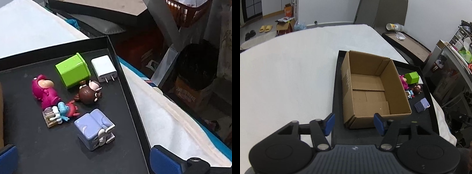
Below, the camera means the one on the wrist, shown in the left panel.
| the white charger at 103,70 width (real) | 3.9 cm |
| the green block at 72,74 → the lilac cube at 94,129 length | 12.3 cm |
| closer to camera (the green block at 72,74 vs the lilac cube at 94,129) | The lilac cube |
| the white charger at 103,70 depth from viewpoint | 40.6 cm |
